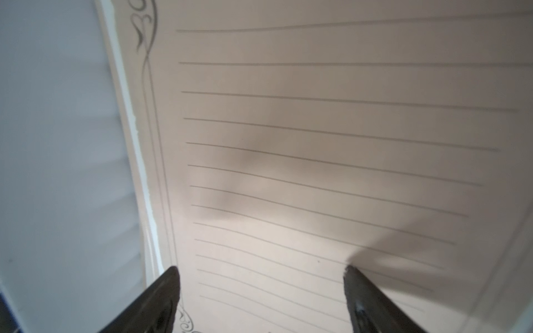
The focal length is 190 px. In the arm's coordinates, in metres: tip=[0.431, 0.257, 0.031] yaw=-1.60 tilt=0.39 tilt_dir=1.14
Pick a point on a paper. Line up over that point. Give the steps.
Paper: pixel (336, 138)
Going straight down, the gripper lands at: (270, 253)
Offset right in the image ≈ 0.027 m
Offset up in the image ≈ 0.065 m
Image right, in the arm's axes = (cos(yaw), sin(yaw)) = (cos(-1.60), sin(-1.60)) = (-0.029, -1.000)
Image up, in the arm's axes = (-sin(yaw), cos(yaw)) = (1.000, -0.029)
Move = offset right * image right + offset up * image up = 0.027 * (-0.029, -1.000) + 0.065 * (1.000, -0.029) = (0.064, -0.029) m
Goal = tip + move = (0.431, 0.257) + (0.064, -0.029) = (0.495, 0.228) m
Distance to move = sqrt(0.064^2 + (-0.029)^2) = 0.070 m
Lined up before moving (within 0.02 m)? 0.070 >= 0.02, so no
